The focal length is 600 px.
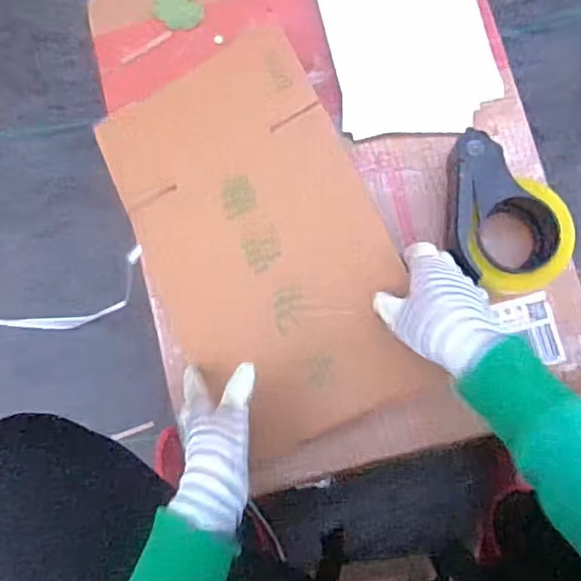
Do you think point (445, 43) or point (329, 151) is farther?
point (445, 43)

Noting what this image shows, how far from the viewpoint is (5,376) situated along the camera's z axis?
87.5cm

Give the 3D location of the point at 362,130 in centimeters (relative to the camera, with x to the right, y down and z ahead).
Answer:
(7.9, -17.6, 65.7)

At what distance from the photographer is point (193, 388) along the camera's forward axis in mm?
551

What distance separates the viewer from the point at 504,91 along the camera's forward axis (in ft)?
2.168

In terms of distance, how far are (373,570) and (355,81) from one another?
0.576 metres

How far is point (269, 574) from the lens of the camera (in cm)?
73.5

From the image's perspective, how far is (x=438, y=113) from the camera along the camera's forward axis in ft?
2.165

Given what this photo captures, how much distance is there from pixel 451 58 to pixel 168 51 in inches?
12.70

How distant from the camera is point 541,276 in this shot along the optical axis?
0.581m

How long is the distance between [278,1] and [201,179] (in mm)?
237

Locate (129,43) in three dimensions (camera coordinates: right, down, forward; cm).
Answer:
(-18.7, -28.6, 69.1)

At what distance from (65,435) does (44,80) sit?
2.205ft

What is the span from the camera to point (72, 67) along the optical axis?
96.6cm

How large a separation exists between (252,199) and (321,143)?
0.089 meters

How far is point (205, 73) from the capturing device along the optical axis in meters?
0.636

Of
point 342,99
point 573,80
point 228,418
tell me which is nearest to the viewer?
point 228,418

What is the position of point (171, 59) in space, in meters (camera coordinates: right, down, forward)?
(-0.137, -0.267, 0.690)

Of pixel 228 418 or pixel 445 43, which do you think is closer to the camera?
pixel 228 418

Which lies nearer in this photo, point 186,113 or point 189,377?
point 189,377

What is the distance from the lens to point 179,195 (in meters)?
0.636

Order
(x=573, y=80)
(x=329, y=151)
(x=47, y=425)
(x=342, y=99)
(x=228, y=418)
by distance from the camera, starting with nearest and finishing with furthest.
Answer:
(x=228, y=418)
(x=47, y=425)
(x=329, y=151)
(x=342, y=99)
(x=573, y=80)

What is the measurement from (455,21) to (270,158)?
0.275 metres
